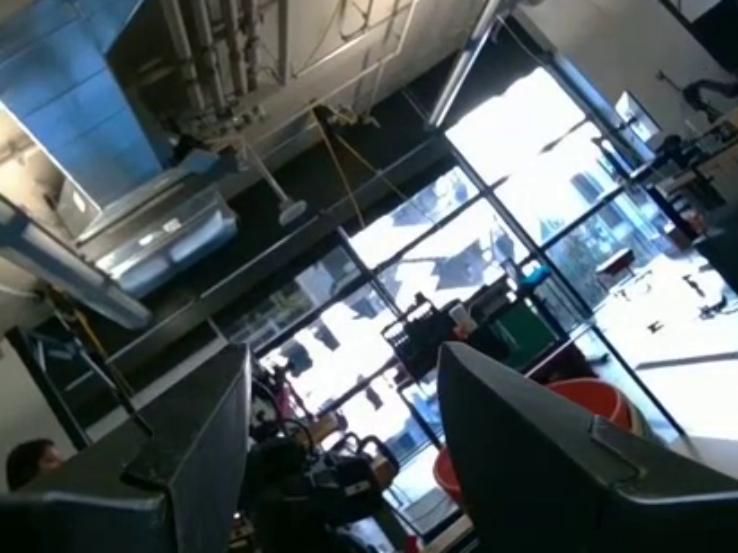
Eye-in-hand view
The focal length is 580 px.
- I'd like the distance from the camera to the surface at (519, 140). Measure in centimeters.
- 447.1 centimeters
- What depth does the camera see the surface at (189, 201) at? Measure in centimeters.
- 387.1 centimeters
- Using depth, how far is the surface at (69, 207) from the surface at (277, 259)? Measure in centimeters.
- 152.6 centimeters
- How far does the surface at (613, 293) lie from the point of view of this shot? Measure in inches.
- 161.8 inches
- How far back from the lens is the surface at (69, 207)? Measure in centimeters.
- 332.5 centimeters
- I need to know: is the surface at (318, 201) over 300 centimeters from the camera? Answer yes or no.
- Yes
